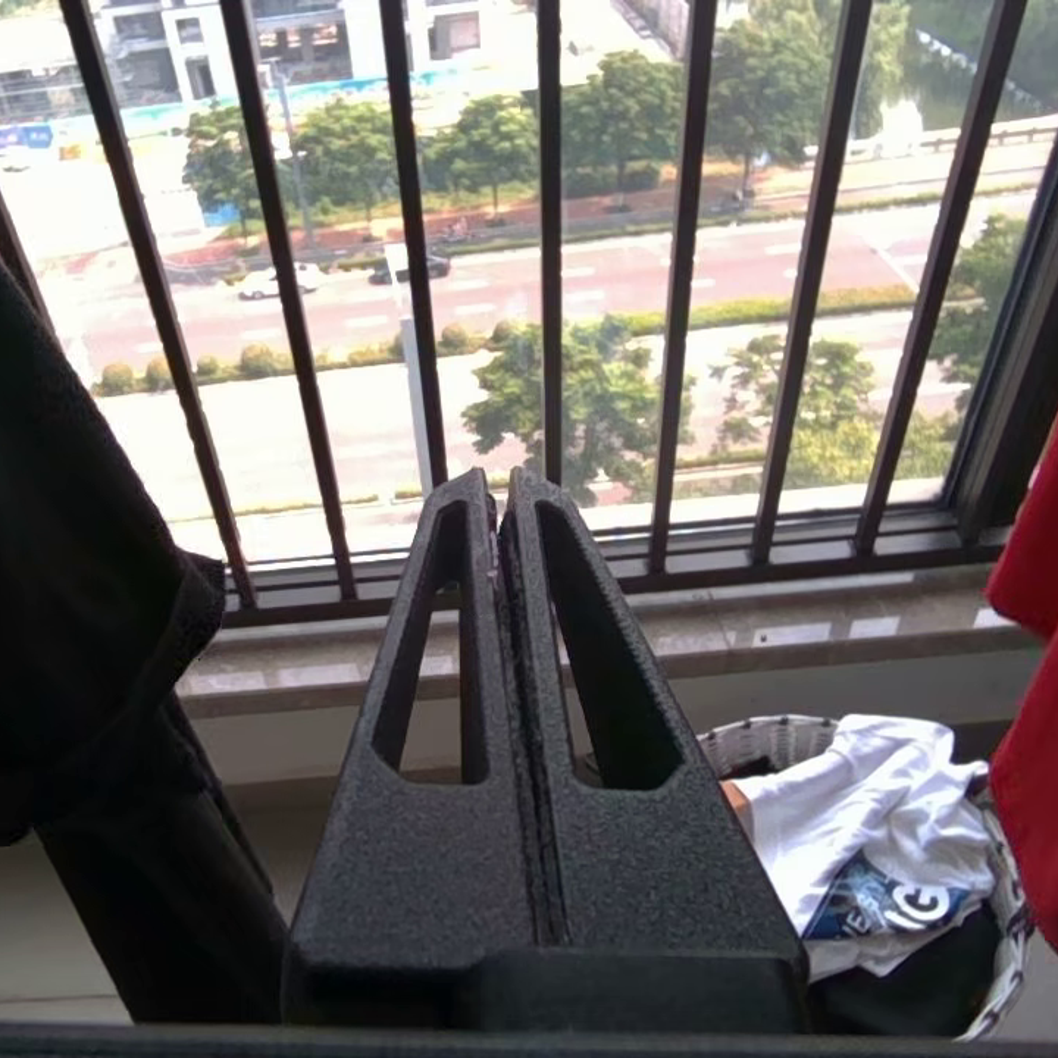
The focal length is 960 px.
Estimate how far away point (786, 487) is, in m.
1.182
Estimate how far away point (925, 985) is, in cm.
81.3
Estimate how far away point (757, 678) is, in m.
1.208
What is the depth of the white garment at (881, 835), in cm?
88.6
